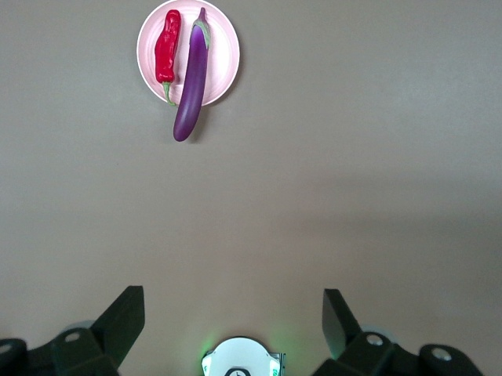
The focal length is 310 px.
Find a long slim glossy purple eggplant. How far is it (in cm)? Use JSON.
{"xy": [190, 103], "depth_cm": 55.7}
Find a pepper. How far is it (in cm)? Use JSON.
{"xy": [166, 46], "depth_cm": 56.6}
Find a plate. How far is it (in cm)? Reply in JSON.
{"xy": [223, 56], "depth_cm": 59.2}
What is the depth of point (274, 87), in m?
0.607
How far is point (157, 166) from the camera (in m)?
0.646
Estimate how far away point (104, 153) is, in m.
0.643
